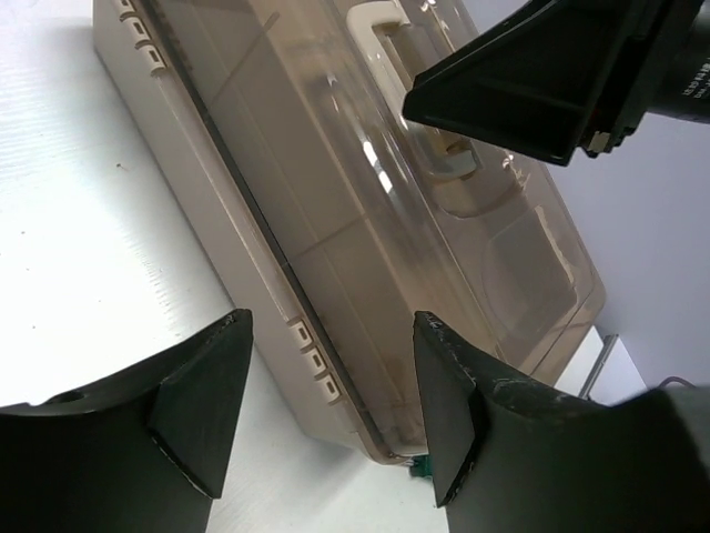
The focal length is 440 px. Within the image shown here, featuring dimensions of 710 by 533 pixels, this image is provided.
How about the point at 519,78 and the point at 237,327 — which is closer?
the point at 237,327

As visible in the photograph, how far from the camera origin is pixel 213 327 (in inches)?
4.95

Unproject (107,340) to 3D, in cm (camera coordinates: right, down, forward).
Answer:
(-17.4, 5.0, 31.4)

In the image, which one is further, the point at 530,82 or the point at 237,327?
the point at 530,82

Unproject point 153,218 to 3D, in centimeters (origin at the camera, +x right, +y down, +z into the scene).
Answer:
(-15.9, -4.3, 35.8)

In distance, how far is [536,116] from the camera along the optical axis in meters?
0.190

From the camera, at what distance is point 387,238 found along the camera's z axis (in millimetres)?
232

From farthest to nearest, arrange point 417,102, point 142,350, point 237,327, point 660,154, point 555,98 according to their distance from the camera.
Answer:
point 660,154 > point 142,350 > point 417,102 > point 555,98 > point 237,327

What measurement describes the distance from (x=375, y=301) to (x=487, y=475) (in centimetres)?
18.0

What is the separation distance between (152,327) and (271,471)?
0.499ft

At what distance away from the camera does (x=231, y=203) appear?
281 millimetres

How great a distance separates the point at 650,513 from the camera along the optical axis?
38mm

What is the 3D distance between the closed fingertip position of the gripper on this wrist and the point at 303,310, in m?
0.139

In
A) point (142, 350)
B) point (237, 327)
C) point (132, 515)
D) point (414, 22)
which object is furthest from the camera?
point (142, 350)

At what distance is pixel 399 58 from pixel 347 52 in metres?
0.044

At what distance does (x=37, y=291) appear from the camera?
29.7 centimetres

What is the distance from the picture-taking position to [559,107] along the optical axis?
185mm

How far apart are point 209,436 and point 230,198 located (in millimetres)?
201

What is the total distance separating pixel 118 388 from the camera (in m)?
0.080

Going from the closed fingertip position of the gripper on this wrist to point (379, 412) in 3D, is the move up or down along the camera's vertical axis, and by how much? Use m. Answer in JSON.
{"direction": "down", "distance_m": 0.075}

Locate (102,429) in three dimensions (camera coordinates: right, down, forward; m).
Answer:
(-0.034, 0.022, 0.060)

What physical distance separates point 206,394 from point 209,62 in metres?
0.228

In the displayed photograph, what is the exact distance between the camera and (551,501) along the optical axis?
55 mm

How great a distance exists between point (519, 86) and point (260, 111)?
141 millimetres

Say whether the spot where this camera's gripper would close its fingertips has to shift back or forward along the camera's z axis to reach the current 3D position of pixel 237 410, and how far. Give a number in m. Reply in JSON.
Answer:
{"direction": "back", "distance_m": 0.020}

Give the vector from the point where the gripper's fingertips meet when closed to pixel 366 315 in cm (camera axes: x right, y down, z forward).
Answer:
(1.7, 1.0, 10.8)
